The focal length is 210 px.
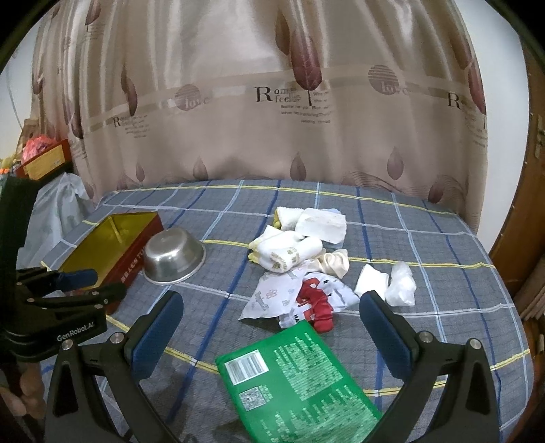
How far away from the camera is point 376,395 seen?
0.149m

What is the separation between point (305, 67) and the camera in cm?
33.2

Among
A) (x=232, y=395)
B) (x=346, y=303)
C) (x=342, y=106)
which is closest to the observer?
(x=232, y=395)

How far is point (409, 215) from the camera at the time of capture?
430 mm

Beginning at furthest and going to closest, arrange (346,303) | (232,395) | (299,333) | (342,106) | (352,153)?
(352,153) → (342,106) → (346,303) → (299,333) → (232,395)

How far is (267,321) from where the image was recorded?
24.4 centimetres

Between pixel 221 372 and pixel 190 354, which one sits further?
pixel 190 354

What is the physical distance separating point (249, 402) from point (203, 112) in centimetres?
59.7

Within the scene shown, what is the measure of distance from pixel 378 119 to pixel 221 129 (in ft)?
1.322

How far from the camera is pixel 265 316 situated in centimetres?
21.4

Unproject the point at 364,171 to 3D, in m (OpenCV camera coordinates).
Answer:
(0.245, -0.158, 0.499)

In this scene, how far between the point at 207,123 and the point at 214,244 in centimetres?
34.4

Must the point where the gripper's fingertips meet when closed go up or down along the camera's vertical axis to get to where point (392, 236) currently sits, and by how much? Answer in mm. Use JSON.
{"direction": "up", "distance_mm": 25}

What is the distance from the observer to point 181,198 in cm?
54.5

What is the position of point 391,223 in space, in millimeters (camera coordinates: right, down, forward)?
(265, -18, 411)

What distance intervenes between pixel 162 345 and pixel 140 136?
0.692 metres

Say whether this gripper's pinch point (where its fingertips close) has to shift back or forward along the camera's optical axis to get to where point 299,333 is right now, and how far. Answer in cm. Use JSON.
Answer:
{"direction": "forward", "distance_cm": 4.0}

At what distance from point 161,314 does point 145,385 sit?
18.8 centimetres

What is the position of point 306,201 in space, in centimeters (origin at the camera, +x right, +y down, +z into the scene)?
(8.3, -6.9, 49.0)

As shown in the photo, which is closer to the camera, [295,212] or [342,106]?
[295,212]

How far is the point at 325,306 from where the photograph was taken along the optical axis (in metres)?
0.199

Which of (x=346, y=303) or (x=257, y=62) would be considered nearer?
(x=346, y=303)

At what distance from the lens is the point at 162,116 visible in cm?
47.9

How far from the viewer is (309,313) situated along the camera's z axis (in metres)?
0.202

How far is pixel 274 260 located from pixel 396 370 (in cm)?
20.6

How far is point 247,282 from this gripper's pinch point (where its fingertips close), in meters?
0.181

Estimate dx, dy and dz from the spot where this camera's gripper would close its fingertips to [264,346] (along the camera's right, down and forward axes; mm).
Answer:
(-7, 61, 30)
